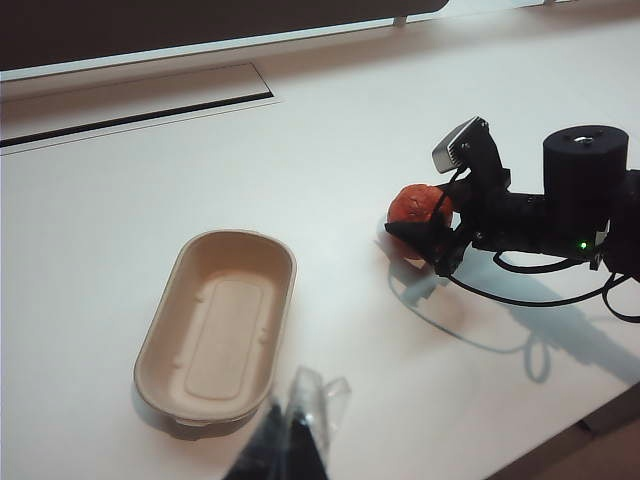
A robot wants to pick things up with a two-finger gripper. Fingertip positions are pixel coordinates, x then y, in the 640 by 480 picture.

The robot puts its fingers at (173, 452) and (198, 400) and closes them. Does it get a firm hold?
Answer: Yes

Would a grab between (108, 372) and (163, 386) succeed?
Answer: No

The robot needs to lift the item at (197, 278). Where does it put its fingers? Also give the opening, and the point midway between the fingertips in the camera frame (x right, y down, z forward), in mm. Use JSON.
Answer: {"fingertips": [[152, 305], [196, 319]], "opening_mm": 46, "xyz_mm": [-147, 68, 435]}

